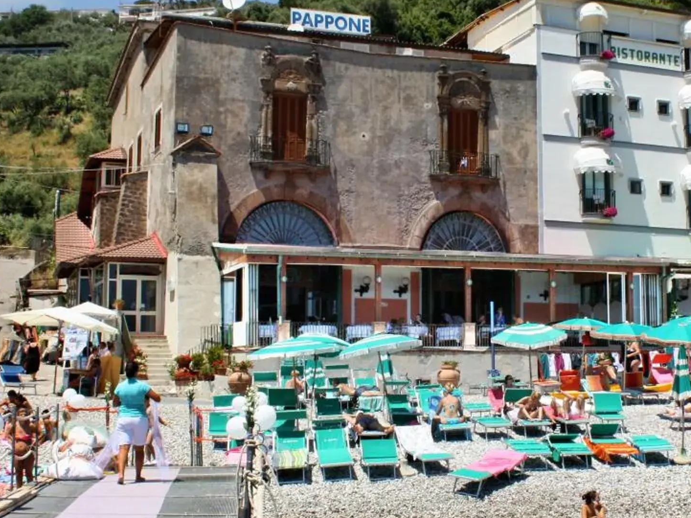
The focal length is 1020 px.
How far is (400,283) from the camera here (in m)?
31.8

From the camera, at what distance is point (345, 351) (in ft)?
69.7

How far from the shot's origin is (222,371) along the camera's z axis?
2631 centimetres

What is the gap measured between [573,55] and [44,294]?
2303 cm

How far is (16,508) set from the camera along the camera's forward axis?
38.3 feet

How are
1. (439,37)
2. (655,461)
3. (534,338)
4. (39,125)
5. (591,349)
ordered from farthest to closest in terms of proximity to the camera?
(39,125) → (439,37) → (591,349) → (534,338) → (655,461)

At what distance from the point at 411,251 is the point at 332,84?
6.28m

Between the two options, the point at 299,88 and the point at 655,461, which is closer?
the point at 655,461

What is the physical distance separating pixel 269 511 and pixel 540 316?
20.2 meters

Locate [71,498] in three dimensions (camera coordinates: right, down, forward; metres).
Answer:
(-3.19, 2.81, 12.52)

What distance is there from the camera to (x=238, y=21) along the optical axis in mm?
34339

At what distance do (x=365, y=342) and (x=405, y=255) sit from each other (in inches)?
366

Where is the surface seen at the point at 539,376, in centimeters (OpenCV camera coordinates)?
(495, 300, 2570)

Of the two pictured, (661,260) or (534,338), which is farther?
(661,260)

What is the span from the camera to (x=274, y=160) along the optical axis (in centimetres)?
3185

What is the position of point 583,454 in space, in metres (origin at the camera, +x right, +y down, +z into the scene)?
(4.18, 3.44, 17.63)

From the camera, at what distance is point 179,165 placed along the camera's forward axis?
30.8m

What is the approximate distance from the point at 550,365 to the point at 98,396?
1075 cm

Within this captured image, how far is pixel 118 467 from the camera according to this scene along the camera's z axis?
14.9m

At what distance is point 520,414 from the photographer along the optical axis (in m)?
19.6

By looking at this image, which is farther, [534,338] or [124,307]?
[124,307]

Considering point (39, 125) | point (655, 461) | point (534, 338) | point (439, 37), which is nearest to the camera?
point (655, 461)

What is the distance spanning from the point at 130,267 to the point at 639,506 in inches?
762
